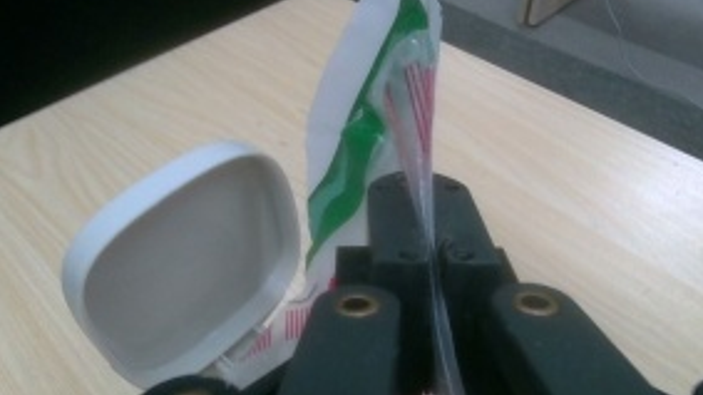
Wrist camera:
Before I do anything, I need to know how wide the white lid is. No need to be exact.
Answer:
about 3 inches
